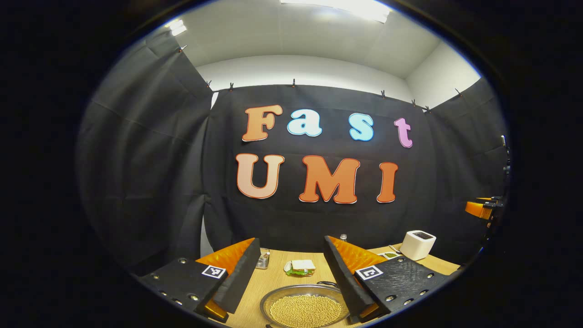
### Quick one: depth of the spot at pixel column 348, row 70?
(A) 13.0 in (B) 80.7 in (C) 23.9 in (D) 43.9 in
(D) 43.9 in

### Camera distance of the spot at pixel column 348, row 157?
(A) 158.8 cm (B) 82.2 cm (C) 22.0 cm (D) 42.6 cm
(B) 82.2 cm

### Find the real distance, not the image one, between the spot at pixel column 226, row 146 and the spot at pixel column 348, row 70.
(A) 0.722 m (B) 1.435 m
(B) 1.435 m

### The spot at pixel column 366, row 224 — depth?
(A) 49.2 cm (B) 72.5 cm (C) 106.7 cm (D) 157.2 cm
(B) 72.5 cm

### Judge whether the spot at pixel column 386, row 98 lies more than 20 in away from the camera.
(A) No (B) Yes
(B) Yes

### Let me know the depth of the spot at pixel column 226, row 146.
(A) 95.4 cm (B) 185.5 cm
(A) 95.4 cm

